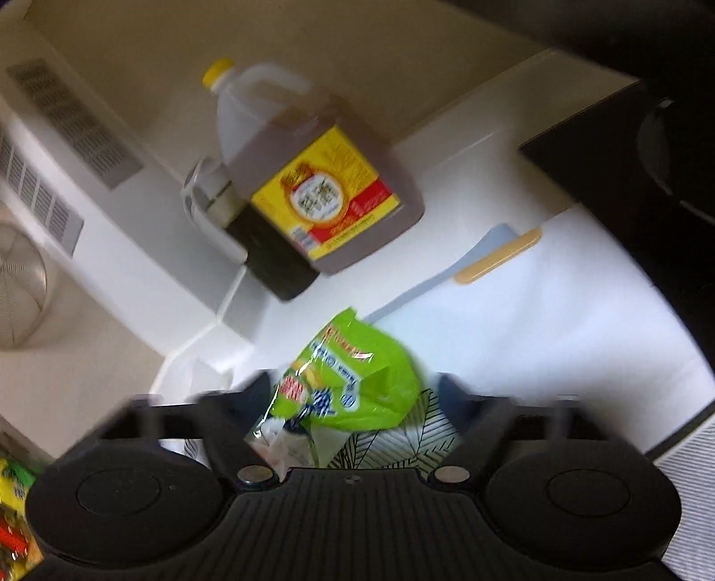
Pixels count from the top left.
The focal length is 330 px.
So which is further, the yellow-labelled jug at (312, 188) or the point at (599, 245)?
It would be the yellow-labelled jug at (312, 188).

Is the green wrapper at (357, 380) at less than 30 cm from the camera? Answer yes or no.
Yes.

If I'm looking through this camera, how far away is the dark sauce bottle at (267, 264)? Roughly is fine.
That's 38 cm.

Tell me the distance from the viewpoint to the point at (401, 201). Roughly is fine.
Roughly 31 cm.

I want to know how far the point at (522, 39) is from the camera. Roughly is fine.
I'd estimate 27 cm.

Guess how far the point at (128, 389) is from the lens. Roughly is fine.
Around 37 cm.

